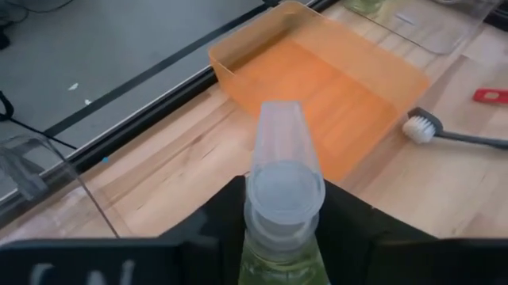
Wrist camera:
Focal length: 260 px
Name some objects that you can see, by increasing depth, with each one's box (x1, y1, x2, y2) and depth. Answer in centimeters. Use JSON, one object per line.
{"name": "clear plastic container", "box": [0, 135, 116, 245], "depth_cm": 31.0}
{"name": "orange plastic bin", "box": [210, 2, 429, 180], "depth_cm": 40.7}
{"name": "clear plastic container", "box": [345, 0, 501, 54], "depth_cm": 48.2}

